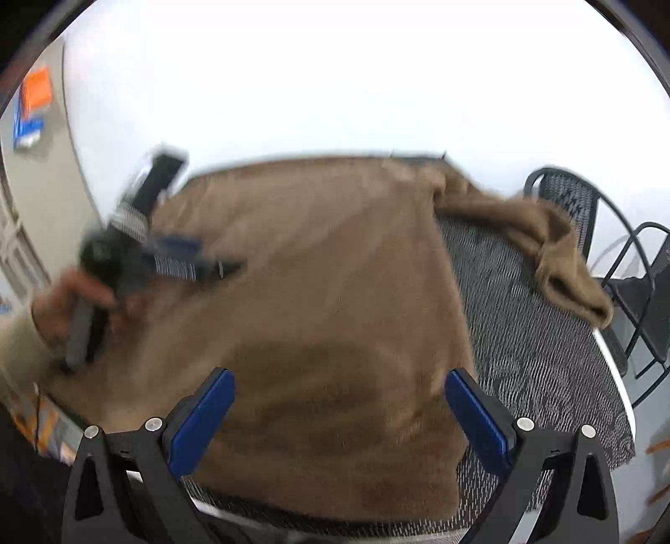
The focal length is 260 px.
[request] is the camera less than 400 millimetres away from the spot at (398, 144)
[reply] No
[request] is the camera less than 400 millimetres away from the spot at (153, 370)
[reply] Yes
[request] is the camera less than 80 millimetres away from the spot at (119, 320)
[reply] No
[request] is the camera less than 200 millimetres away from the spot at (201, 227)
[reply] No
